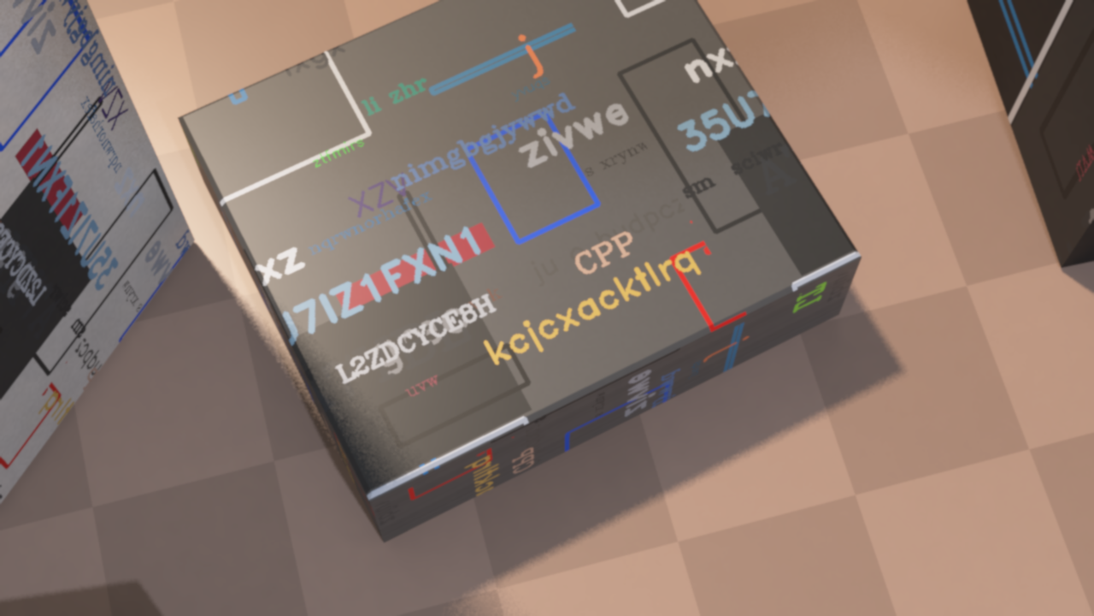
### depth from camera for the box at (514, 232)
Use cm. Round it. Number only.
28

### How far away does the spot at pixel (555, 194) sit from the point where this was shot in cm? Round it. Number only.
28

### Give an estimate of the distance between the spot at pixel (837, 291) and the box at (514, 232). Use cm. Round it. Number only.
5

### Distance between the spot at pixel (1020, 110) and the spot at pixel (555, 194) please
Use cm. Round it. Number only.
9

